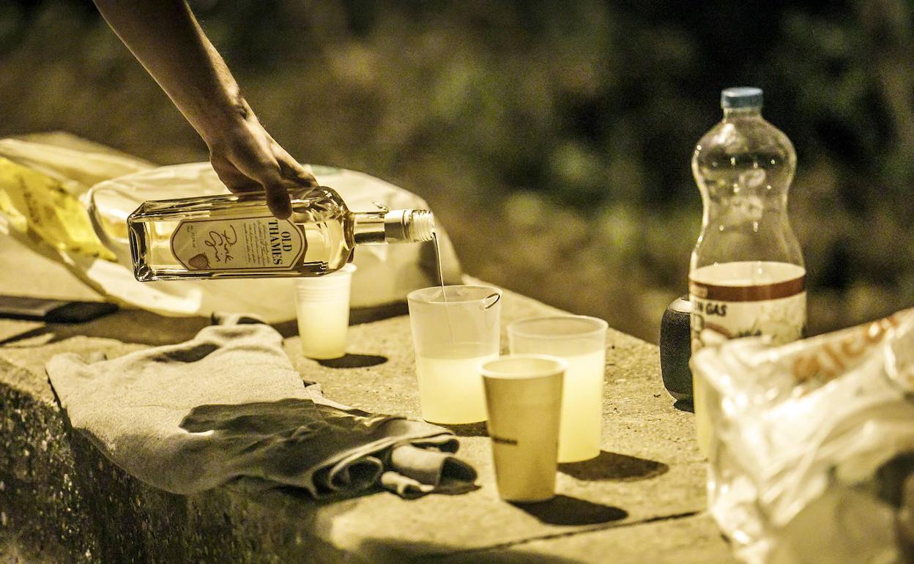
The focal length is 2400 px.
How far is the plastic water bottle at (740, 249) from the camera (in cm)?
219.5
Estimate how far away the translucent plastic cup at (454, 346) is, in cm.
228.5
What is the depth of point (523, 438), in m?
2.085
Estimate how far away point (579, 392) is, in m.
2.182
